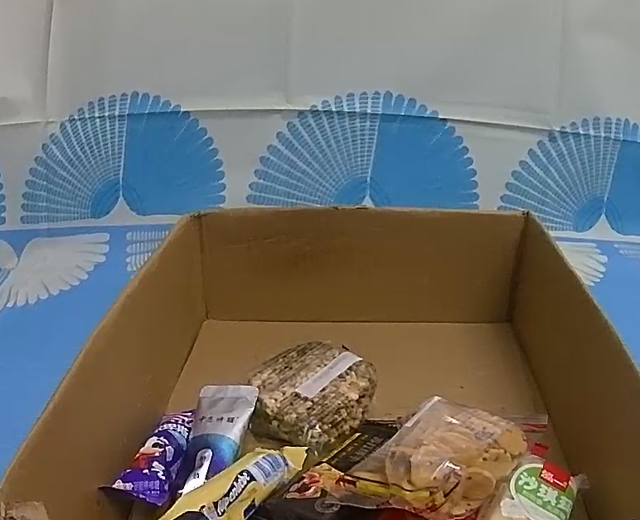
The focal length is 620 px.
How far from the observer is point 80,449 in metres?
0.290

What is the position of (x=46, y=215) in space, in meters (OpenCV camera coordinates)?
(-0.359, -0.070, 0.756)

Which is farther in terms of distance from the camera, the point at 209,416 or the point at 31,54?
the point at 31,54

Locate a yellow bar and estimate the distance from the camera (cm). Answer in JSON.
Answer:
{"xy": [238, 495], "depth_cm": 30.9}

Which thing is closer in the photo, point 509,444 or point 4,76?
point 509,444

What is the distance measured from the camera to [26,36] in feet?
2.339

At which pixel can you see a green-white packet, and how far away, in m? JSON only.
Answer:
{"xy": [532, 503], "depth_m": 0.277}

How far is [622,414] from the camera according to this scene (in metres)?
0.272

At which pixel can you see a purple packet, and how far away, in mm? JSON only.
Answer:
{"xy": [157, 470], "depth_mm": 315}

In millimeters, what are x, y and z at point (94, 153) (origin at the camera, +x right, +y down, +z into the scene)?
(-286, -141, 742)

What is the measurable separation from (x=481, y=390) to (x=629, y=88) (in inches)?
19.76

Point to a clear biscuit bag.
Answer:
(453, 454)

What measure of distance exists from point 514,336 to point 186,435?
279 mm

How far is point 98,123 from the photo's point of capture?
73.5cm

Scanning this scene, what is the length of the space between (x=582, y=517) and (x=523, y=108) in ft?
1.786

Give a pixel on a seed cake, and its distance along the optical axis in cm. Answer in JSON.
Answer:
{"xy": [314, 391], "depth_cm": 39.4}

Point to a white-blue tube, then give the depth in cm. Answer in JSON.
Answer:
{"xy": [215, 437], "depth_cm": 36.4}

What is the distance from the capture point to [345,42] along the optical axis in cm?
71.3

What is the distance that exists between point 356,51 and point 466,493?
22.28 inches

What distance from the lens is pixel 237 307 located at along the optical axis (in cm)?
53.7

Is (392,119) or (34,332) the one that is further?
(392,119)

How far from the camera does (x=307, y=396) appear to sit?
1.281ft

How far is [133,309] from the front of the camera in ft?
1.262
